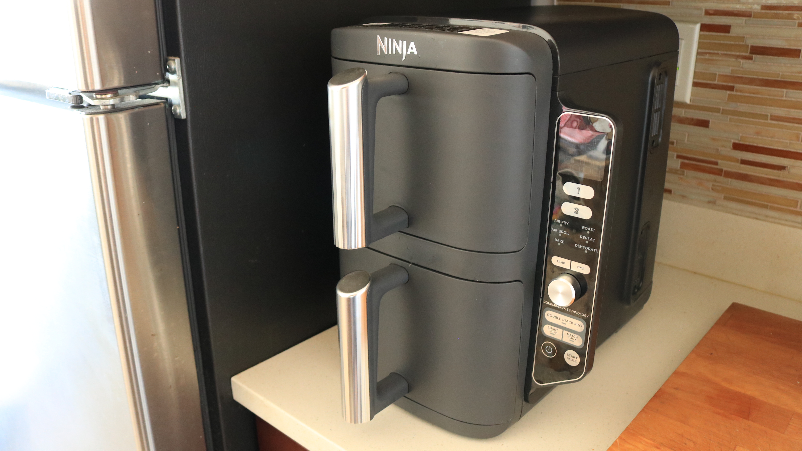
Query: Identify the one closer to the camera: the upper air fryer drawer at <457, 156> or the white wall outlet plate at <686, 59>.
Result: That's the upper air fryer drawer.
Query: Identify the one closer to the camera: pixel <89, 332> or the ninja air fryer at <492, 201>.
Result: That's the ninja air fryer at <492, 201>.
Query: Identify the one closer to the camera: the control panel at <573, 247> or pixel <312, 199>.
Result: That's the control panel at <573, 247>.
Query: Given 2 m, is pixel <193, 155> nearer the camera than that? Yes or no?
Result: yes
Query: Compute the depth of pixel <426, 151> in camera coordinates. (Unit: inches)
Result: I'd estimate 29.8 in.
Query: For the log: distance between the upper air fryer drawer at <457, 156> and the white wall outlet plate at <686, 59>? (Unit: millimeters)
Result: I'd say 537 mm.
